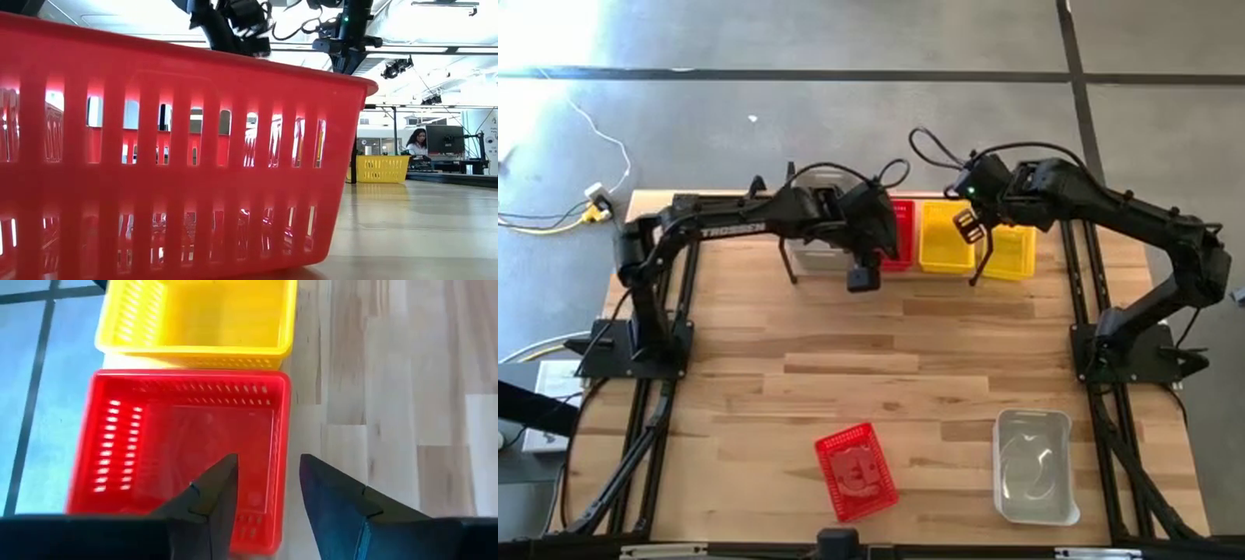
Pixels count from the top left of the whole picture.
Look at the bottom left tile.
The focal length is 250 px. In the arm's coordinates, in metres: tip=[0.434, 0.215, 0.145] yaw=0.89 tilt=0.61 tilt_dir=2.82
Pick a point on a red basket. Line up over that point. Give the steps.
Red basket: at (182, 448)
Going straight down, the gripper lands at: (287, 469)
Error right in the image: about -0.112 m
Error up in the image: about 0.024 m
Image right, in the arm's axes = (cos(yaw), sin(yaw)) = (cos(0.89), sin(0.89)) = (0.629, 0.777)
Image up, in the arm's axes = (-sin(yaw), cos(yaw)) = (-0.777, 0.629)
Move = error right * image right + error up * image up = -0.112 * (0.629, 0.777) + 0.024 * (-0.777, 0.629) = (-0.089, -0.072) m
Goal = tip + move = (0.434, 0.215) + (-0.089, -0.072) = (0.345, 0.143) m
Distance to move = sqrt((-0.089)^2 + (-0.072)^2) = 0.114 m
Already lined up (within 0.02 m)? 0.114 >= 0.02, so no
